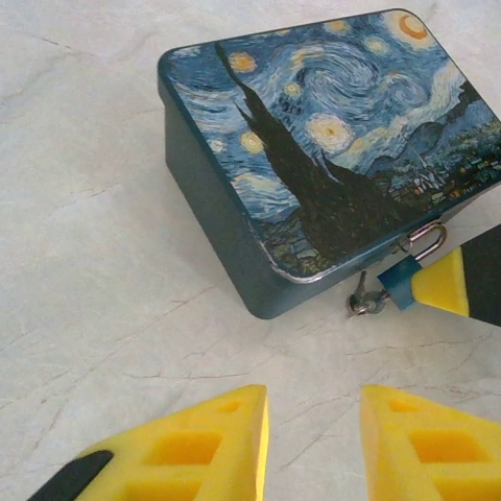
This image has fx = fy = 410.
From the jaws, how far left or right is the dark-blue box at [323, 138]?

0.2 in right

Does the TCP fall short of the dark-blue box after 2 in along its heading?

yes

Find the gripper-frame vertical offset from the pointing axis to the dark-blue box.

1.4 in up

